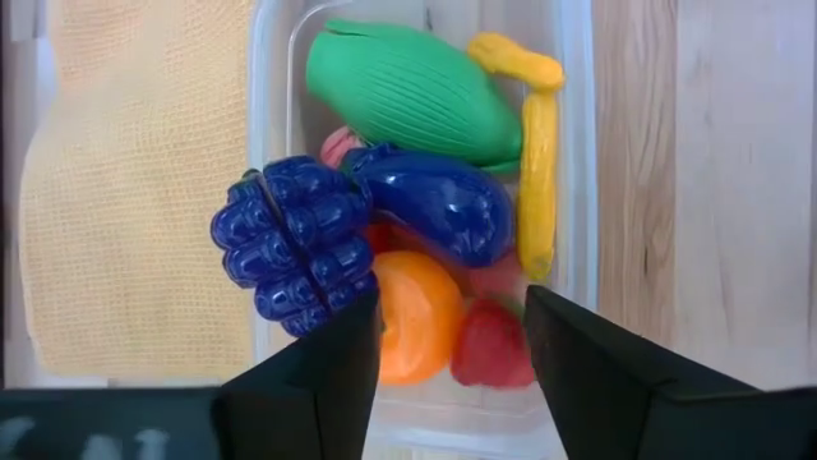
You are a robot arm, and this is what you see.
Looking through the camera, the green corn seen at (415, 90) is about 5.8 inches away.
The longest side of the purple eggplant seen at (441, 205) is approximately 2.5 inches.
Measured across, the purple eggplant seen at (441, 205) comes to 1.1 inches.
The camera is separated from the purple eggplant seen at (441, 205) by 5.3 inches.
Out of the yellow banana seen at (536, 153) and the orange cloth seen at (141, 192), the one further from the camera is the orange cloth.
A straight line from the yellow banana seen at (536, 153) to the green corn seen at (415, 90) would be 1.9 inches long.
